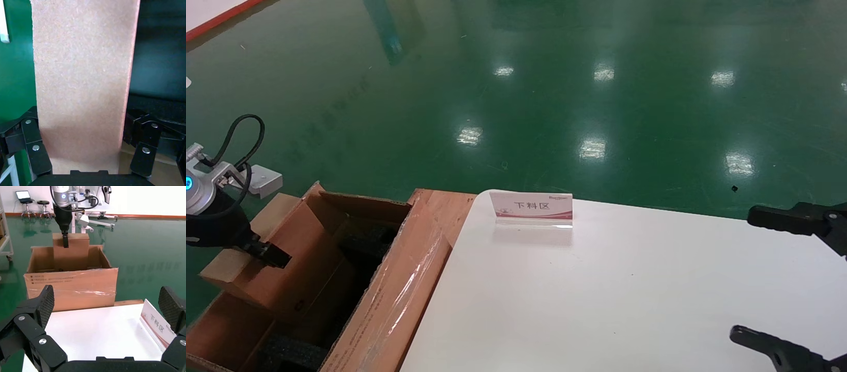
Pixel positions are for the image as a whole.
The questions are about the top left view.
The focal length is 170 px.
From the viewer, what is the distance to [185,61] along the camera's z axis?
0.376 m

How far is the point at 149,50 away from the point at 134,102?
11.7 cm

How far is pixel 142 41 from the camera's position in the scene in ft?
1.259

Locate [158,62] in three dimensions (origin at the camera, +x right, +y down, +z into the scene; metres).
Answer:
(0.139, -0.066, 0.391)

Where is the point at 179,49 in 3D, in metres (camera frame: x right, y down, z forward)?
(0.171, -0.087, 0.371)

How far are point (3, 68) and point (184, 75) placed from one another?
50.69 inches

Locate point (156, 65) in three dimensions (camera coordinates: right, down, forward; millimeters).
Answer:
(136, -60, 394)

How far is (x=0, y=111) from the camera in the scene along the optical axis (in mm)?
1496

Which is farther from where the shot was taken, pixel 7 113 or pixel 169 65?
pixel 7 113

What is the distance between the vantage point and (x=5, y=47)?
46.95 inches

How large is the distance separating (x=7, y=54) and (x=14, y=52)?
73mm

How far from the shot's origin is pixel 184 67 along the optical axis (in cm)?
38.1

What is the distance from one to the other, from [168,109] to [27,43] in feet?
3.446

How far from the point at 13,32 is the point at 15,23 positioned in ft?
0.228

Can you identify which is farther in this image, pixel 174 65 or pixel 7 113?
pixel 7 113

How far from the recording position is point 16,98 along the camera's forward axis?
1.368m

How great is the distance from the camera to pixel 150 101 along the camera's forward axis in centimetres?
40.5

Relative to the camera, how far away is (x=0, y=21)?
1103 millimetres

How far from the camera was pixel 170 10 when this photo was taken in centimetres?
34.8

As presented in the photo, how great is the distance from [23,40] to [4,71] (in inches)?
13.26
